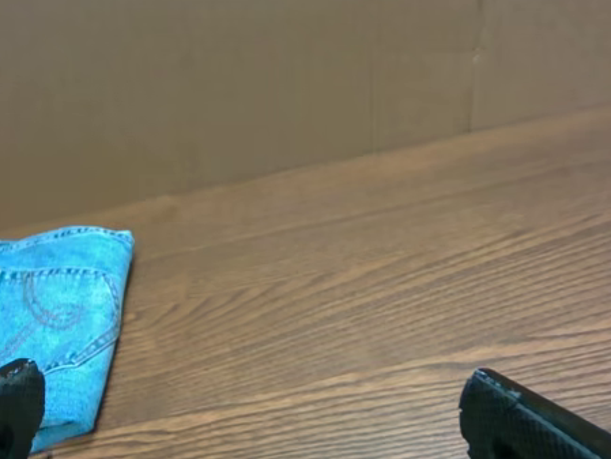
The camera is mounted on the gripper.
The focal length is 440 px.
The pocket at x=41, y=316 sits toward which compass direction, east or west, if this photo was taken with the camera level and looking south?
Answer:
east
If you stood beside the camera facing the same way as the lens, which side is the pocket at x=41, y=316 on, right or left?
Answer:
left
